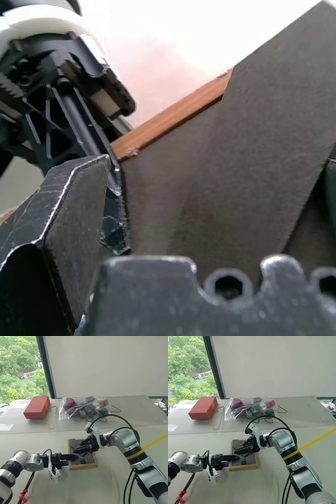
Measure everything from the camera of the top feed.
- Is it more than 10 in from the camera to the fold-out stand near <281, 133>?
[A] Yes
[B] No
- B
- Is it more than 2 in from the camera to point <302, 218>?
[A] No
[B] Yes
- B
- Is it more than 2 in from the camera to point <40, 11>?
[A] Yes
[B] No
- A
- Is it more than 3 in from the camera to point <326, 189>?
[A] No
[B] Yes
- B
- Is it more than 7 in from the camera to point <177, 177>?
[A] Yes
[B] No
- B
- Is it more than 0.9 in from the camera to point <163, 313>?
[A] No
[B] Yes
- B
